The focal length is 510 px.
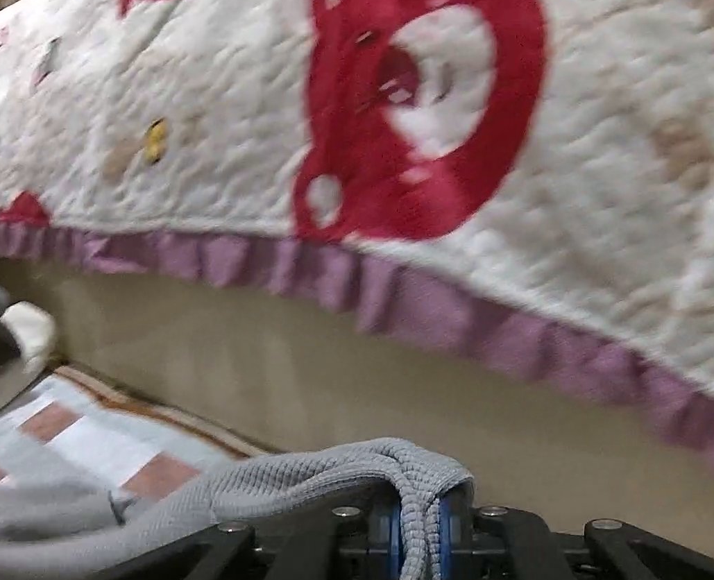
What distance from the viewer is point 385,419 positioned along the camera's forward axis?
1.444ft

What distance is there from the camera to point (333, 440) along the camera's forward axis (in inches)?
18.70

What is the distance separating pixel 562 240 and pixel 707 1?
0.196 m

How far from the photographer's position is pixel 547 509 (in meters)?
0.388

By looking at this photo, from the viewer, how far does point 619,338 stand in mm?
315

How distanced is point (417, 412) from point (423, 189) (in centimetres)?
19.5

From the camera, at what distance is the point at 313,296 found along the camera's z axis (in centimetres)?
40.5

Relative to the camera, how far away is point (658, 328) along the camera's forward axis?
300mm

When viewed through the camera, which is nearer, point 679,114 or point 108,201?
point 679,114

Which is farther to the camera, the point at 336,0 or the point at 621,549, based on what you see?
the point at 336,0

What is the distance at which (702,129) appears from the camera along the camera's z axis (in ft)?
0.839

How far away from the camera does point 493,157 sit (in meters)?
0.322

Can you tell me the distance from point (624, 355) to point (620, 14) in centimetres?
23.1

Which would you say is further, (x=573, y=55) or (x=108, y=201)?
(x=108, y=201)

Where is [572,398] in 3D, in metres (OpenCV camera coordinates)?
(0.159, 0.078, 0.352)

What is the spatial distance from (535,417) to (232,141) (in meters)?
0.332

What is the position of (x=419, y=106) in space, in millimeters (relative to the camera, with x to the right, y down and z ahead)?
(38, -123, 328)
